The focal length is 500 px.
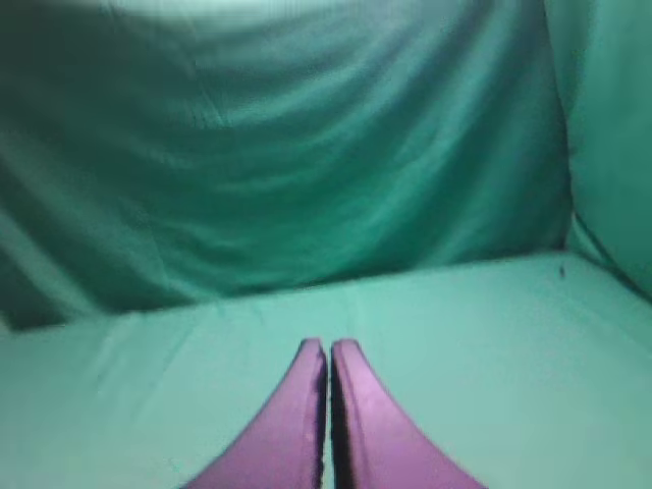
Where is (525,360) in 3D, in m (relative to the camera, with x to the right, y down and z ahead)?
(0.188, 0.128, 0.481)

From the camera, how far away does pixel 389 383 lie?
0.490m

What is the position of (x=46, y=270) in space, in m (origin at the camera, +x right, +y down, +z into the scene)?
(-0.453, 0.071, 0.809)

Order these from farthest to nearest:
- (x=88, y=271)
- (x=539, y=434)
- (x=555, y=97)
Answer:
(x=88, y=271), (x=555, y=97), (x=539, y=434)

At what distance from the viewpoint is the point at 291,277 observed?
0.778m

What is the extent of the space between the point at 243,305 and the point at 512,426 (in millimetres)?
442

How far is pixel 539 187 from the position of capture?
67.0 centimetres

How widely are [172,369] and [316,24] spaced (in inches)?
18.22

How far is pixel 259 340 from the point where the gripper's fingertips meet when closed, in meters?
0.530

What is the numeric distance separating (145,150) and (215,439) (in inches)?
17.04

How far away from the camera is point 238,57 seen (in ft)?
2.163

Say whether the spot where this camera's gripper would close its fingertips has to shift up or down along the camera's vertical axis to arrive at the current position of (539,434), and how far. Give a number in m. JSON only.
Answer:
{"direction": "down", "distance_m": 0.136}

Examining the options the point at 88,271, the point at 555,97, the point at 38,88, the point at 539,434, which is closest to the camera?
the point at 539,434

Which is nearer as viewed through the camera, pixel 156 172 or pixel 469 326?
pixel 469 326

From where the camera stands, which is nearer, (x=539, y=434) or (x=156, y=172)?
(x=539, y=434)

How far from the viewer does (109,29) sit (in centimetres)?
66.7

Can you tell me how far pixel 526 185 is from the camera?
0.671 metres

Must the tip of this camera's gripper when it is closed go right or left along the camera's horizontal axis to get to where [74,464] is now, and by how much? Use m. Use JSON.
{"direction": "left", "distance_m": 0.236}

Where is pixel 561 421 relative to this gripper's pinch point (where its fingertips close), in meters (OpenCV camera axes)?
(0.185, 0.128, 0.277)

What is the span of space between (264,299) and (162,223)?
0.196 metres

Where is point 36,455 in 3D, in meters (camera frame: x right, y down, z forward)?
(-0.288, 0.226, 0.496)

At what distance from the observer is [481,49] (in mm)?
631

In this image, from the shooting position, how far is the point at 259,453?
0.070m

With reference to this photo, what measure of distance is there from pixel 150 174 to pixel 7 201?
23.5cm

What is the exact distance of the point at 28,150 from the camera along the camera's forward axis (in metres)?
0.743

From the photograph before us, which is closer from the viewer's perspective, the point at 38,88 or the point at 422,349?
the point at 422,349

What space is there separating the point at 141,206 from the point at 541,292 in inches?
22.52
